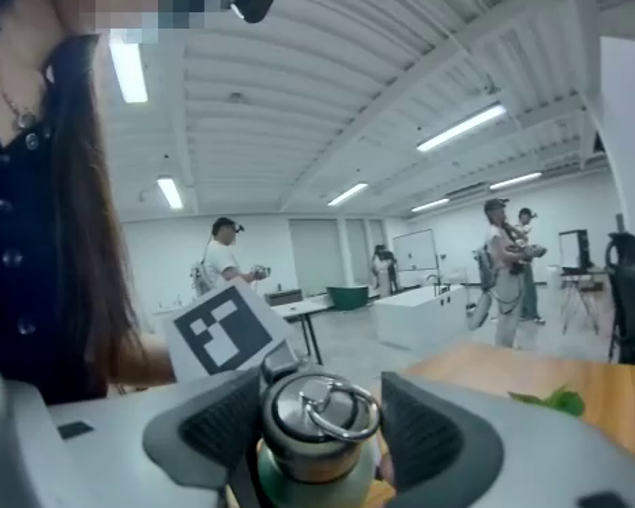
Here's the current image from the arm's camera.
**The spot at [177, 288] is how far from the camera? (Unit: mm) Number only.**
3649

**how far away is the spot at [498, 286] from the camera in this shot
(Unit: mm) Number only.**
1253

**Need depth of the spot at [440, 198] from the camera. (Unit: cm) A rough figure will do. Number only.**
476

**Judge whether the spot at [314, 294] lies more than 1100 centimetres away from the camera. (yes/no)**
No.

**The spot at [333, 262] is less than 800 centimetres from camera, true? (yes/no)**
Yes.

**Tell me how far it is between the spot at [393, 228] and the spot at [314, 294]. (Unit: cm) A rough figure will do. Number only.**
287

